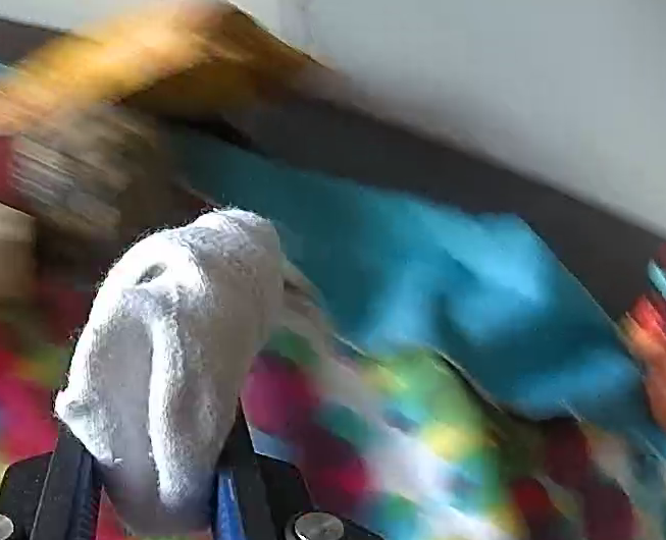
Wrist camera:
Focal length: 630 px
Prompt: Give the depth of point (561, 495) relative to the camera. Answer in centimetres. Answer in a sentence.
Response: Along the camera's viewing axis, point (561, 495) is 20.3 centimetres out.

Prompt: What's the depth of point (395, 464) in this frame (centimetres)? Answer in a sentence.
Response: Along the camera's viewing axis, point (395, 464) is 19.2 centimetres out.

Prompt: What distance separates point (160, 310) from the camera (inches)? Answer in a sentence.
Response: In this image, the depth of point (160, 310) is roughly 3.7 inches.

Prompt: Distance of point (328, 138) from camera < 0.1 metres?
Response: No

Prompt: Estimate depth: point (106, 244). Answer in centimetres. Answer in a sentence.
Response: The depth of point (106, 244) is 18.9 centimetres.

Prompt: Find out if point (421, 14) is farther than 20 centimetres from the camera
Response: Yes

